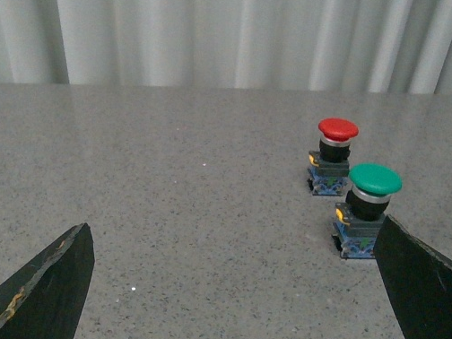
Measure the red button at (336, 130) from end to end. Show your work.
True size ≈ 3.5 cm
Opposite edges: (320, 130), (358, 130)
Apparent size = 358 − 320 = 38 px
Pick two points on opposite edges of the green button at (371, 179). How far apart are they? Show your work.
True size ≈ 3.6 cm
Opposite edges: (351, 179), (400, 179)
Apparent size = 400 − 351 = 49 px
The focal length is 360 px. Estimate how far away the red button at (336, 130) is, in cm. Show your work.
Distance from the camera = focal length × true size / apparent size = 360 × 3.5 / 38 = 33.2 cm
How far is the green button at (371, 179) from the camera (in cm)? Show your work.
Distance from the camera = focal length × true size / apparent size = 360 × 3.6 / 49 = 26.4 cm
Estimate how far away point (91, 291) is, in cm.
26.9
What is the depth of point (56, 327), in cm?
7.9
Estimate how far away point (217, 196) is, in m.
0.377
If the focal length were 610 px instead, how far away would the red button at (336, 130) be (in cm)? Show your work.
Distance from the camera = focal length × true size / apparent size = 610 × 3.5 / 38 = 56.2 cm
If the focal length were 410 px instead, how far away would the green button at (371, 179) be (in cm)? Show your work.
Distance from the camera = focal length × true size / apparent size = 410 × 3.6 / 49 = 30.1 cm
